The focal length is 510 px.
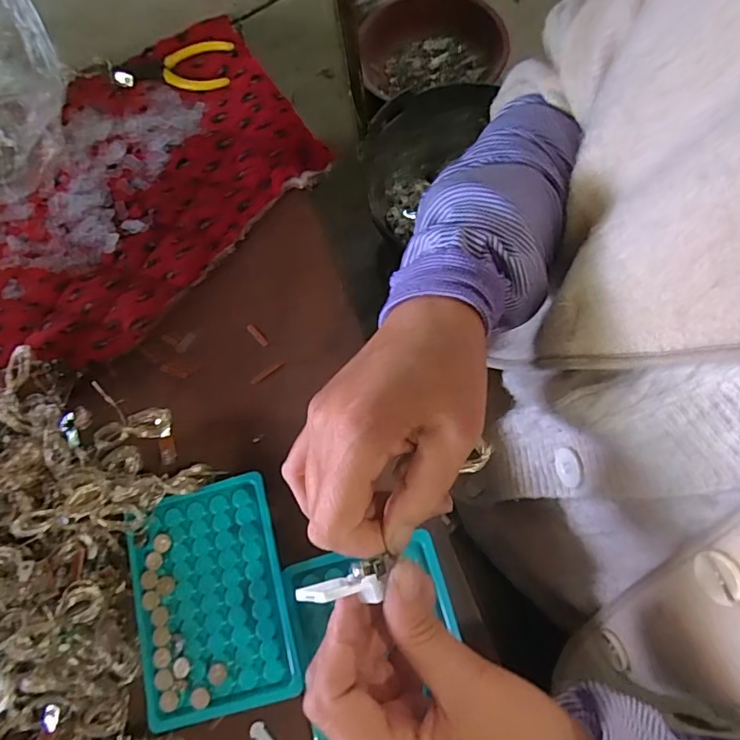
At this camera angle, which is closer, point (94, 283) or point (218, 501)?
point (218, 501)

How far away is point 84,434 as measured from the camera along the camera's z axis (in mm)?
360

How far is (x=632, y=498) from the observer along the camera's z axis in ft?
0.914

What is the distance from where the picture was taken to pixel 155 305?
1.267ft

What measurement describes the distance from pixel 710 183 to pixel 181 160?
1.263 feet

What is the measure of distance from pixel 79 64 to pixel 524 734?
60.3cm

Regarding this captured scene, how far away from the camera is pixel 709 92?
219 mm

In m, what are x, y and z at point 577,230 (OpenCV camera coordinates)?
(0.123, -0.083, 0.310)

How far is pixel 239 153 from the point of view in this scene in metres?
0.421

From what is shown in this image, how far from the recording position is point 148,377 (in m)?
0.380

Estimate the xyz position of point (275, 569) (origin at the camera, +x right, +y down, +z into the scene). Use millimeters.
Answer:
(-61, 126, 317)

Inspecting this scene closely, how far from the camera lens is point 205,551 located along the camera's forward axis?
1.071ft

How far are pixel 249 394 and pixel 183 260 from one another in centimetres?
12.2

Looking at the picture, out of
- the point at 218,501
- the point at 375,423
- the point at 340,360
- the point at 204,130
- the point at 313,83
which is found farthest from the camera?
the point at 313,83

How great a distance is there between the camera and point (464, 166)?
31.6 cm

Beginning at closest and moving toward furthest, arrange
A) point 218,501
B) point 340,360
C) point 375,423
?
point 375,423 → point 218,501 → point 340,360

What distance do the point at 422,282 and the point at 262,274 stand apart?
18.2cm

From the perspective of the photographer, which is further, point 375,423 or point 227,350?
point 227,350

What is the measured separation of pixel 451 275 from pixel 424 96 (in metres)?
0.997

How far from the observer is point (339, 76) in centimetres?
59.7

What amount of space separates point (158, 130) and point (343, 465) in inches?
14.99

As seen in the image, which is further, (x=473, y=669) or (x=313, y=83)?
(x=313, y=83)

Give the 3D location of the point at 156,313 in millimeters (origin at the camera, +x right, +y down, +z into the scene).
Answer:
(-165, -43, 385)
